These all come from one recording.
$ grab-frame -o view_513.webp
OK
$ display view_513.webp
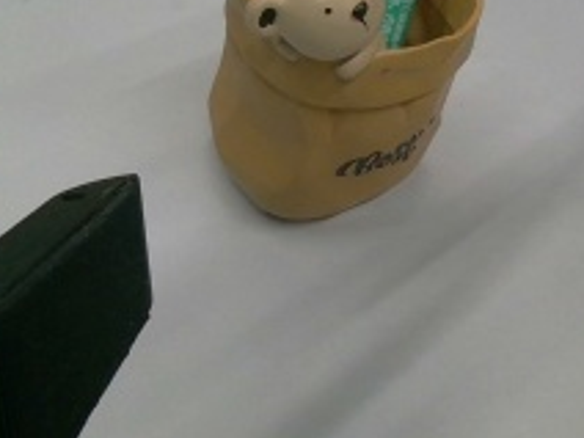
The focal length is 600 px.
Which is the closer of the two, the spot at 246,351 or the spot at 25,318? I'd say the spot at 25,318.
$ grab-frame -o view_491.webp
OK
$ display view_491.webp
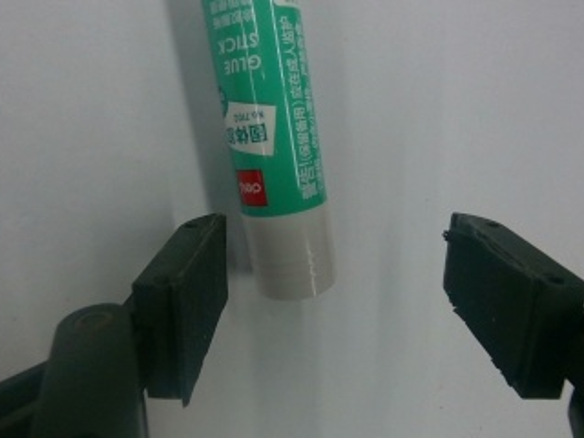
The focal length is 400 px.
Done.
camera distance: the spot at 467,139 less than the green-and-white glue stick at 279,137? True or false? false
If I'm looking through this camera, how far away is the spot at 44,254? Roughly 10.3 centimetres.
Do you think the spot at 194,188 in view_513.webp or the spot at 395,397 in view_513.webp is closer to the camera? The spot at 395,397 in view_513.webp is the nearer one.
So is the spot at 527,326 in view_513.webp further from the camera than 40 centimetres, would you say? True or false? false
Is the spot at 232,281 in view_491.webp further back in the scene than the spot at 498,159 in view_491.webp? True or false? false
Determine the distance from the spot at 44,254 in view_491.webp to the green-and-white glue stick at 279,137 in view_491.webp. About 6.8 centimetres.
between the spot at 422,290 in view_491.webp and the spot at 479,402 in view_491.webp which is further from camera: The spot at 479,402 in view_491.webp is farther.
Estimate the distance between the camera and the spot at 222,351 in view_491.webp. Approximately 13.0 centimetres.
